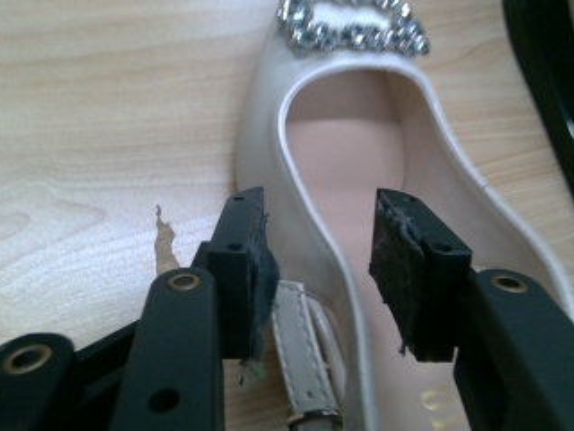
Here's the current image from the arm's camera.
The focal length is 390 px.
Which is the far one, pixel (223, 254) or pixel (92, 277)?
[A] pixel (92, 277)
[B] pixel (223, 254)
[A] pixel (92, 277)
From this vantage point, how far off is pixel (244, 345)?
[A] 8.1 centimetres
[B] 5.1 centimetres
[A] 8.1 centimetres
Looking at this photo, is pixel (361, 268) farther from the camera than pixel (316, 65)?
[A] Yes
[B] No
[A] Yes
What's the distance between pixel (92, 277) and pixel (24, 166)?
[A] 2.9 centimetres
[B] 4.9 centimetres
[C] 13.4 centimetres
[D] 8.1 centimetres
[B] 4.9 centimetres
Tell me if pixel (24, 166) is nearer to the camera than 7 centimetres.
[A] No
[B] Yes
[A] No
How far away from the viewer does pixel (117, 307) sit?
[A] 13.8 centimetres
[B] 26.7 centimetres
[A] 13.8 centimetres
